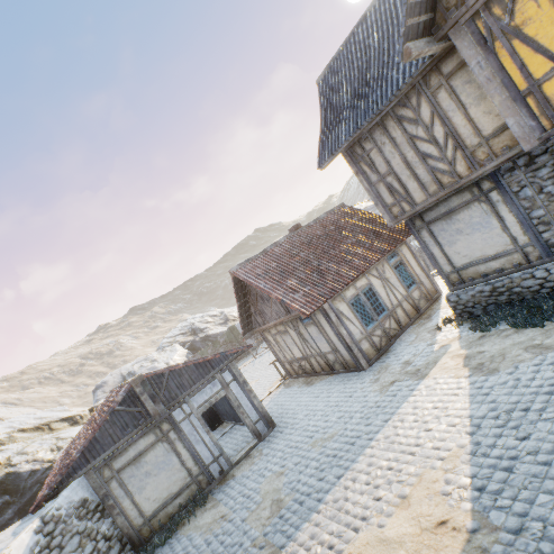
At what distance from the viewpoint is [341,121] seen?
1191 centimetres

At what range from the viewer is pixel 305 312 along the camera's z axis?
42.0ft

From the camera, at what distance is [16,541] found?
796 cm

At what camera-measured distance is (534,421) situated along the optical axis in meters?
6.59

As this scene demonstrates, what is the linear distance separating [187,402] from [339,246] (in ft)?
29.9

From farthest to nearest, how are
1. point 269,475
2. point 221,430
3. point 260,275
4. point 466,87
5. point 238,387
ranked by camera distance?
point 221,430, point 260,275, point 238,387, point 269,475, point 466,87

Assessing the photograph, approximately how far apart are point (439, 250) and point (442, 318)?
104 inches

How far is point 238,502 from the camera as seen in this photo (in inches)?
387

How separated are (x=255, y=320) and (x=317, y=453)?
8.20 meters

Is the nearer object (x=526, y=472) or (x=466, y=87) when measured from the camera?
(x=526, y=472)

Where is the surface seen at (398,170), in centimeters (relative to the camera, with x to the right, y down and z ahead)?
(362, -318, 1120)

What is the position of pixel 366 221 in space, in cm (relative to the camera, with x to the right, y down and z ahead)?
(426, -259, 1766)

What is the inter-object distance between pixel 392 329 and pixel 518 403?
7241 millimetres

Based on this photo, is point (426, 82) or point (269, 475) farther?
point (269, 475)

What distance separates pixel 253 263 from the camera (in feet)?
51.1

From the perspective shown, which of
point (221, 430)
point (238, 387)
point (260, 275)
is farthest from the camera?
point (221, 430)

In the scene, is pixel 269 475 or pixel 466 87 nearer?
pixel 466 87

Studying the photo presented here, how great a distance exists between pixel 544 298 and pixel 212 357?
1030cm

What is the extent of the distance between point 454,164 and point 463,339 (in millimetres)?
5107

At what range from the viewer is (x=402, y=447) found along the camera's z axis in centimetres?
800

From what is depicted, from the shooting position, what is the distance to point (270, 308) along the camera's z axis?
15.6 meters

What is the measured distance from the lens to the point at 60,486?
32.3ft

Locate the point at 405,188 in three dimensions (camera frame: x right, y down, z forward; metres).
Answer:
(3.86, -2.67, 11.31)
